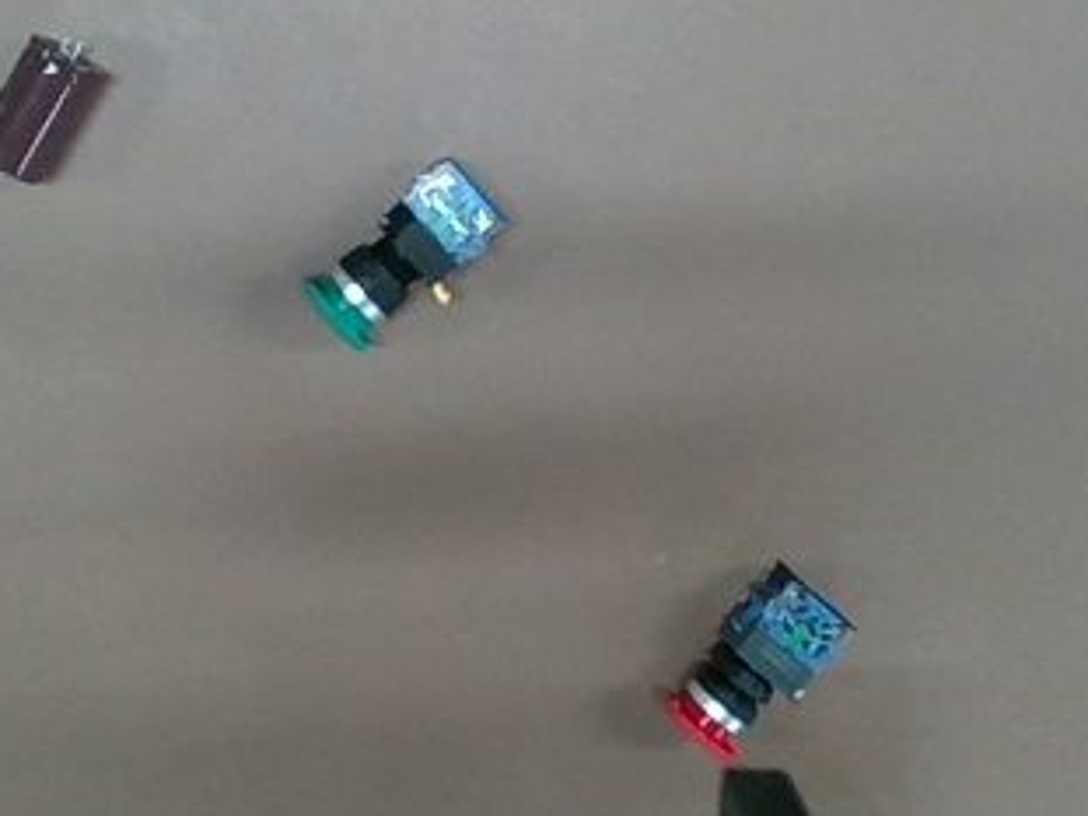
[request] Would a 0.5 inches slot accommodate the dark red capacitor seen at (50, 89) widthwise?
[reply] No.
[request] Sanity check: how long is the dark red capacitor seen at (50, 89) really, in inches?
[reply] About 2.3 inches.
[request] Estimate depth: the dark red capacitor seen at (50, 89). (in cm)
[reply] About 51.2 centimeters.
